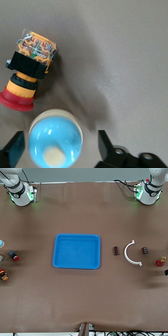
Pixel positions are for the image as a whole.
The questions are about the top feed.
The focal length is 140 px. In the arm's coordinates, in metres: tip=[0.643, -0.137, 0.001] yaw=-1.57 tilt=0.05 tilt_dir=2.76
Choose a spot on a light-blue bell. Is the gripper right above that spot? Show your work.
Light-blue bell: pixel (55, 140)
Spot straight below the gripper: (61, 133)
Gap right in the picture ≈ -0.004 m
Gap up in the picture ≈ 0.010 m (as if seen from straight overhead; perspective puts the point's pixel below the landing spot)
Picture right, in the arm's axes = (cos(yaw), sin(yaw)) = (cos(-1.57), sin(-1.57)) = (0.001, -1.000)
Picture up, in the arm's axes = (-sin(yaw), cos(yaw)) = (1.000, 0.001)
Move = gap right × picture right + gap up × picture up = -0.004 × (0.001, -1.000) + 0.010 × (1.000, 0.001) = (0.010, 0.004) m
Goal = tip + move = (0.643, -0.137) + (0.010, 0.004) = (0.653, -0.133) m
Length of the move = √(0.010² + 0.004²) = 0.011 m
Lined up (within 0.02 m)? 0.011 < 0.02, so yes
